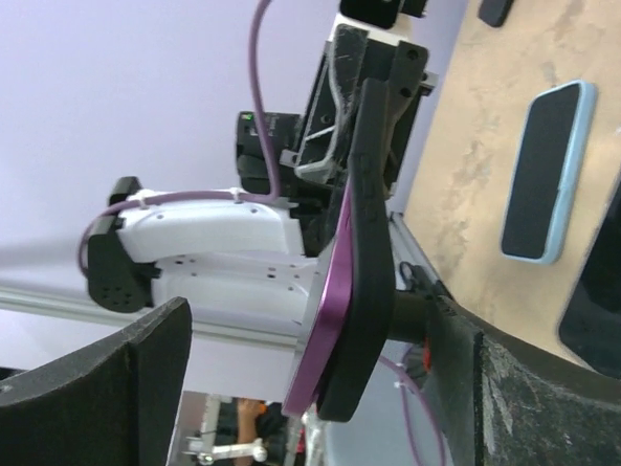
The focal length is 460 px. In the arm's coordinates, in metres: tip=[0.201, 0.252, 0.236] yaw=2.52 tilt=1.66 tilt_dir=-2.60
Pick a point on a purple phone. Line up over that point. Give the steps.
Purple phone: at (330, 313)
Going straight down, the gripper lands: right of the picture
Error right in the picture ~ 0.011 m (as if seen from straight overhead; perspective puts the point's pixel left of the landing spot)
Error up in the picture ~ -0.020 m
Picture right, in the arm's axes = (cos(yaw), sin(yaw)) = (cos(2.52), sin(2.52)) = (-0.813, 0.582)
Picture up, in the arm's axes = (-sin(yaw), cos(yaw)) = (-0.582, -0.813)
Move = error right * picture right + error up * picture up = 0.011 * (-0.813, 0.582) + (-0.020) * (-0.582, -0.813) = (0.003, 0.023) m
Goal = tip + move = (0.201, 0.252) + (0.003, 0.023) = (0.204, 0.275) m
Distance to move = sqrt(0.003**2 + 0.023**2) = 0.023 m
Lined up already (within 0.02 m)? 0.023 >= 0.02, so no
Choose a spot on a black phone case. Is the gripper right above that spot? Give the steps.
Black phone case: at (367, 220)
Going straight down, the gripper lands: right of the picture
Error right in the picture ~ 0.032 m (as if seen from straight overhead; perspective puts the point's pixel left of the landing spot)
Error up in the picture ~ 0.001 m
Picture right, in the arm's axes = (cos(yaw), sin(yaw)) = (cos(2.52), sin(2.52)) = (-0.813, 0.582)
Picture up, in the arm's axes = (-sin(yaw), cos(yaw)) = (-0.582, -0.813)
Move = error right * picture right + error up * picture up = 0.032 * (-0.813, 0.582) + 0.001 * (-0.582, -0.813) = (-0.027, 0.018) m
Goal = tip + move = (0.201, 0.252) + (-0.027, 0.018) = (0.174, 0.270) m
Distance to move = sqrt((-0.027)**2 + 0.018**2) = 0.032 m
Lined up (within 0.02 m)? 0.032 >= 0.02, so no
